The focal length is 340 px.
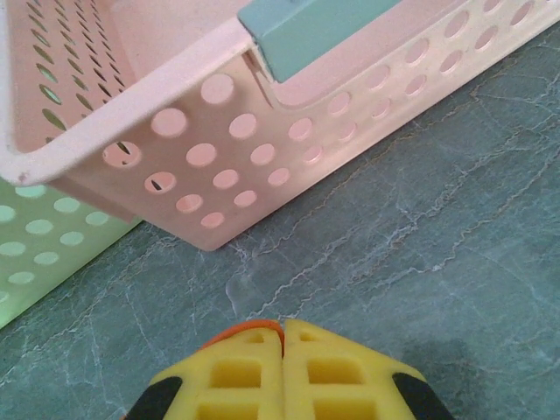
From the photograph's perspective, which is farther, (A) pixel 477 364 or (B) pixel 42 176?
(A) pixel 477 364

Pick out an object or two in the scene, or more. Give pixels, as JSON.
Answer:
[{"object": "red-orange strand", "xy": [254, 325]}]

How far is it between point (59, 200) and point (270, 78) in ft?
0.347

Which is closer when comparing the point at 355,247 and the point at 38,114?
the point at 38,114

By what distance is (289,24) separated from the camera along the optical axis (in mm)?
67

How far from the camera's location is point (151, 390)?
0.061 m

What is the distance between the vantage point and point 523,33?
12.9 centimetres

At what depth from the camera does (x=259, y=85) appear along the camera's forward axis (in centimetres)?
8.6

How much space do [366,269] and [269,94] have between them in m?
0.070

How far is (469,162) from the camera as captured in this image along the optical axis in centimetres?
12.7

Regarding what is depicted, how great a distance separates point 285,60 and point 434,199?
8.1cm

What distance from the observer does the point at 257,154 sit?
0.109 m

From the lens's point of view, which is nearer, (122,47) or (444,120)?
(444,120)

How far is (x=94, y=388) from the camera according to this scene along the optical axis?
14.1cm

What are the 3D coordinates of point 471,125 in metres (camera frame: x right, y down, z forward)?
(0.073, -0.032, 0.132)

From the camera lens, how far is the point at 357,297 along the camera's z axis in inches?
4.72

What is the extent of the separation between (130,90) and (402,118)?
0.331 feet

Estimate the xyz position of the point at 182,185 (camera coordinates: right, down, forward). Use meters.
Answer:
(-0.031, -0.007, 0.104)
